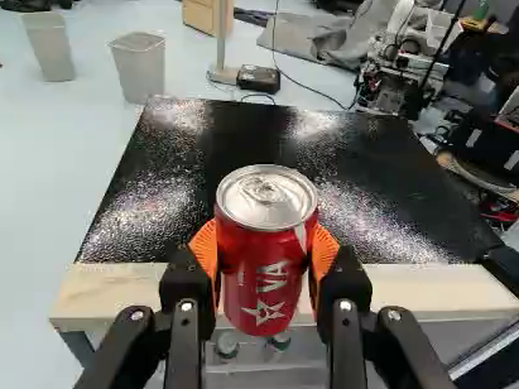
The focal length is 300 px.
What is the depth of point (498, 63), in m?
2.21
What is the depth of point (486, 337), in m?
0.34
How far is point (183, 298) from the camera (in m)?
0.14
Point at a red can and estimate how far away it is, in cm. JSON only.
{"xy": [265, 211], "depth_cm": 17.1}
